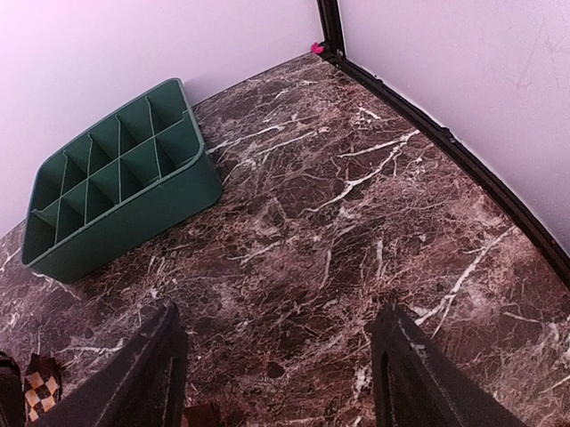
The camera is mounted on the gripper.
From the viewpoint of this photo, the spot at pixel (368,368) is 9.2 inches away.
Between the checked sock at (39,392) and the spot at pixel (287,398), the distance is 13.5 inches.
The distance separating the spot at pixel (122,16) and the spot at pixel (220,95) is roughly 9.1 inches.
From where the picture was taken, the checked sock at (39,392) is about 10.9 inches away.
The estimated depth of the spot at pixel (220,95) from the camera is 20.6 inches.
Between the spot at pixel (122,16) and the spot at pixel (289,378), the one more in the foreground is the spot at pixel (289,378).
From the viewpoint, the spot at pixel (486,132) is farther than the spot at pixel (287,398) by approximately 3.5 inches.
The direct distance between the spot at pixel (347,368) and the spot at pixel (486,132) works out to 13.2 inches.
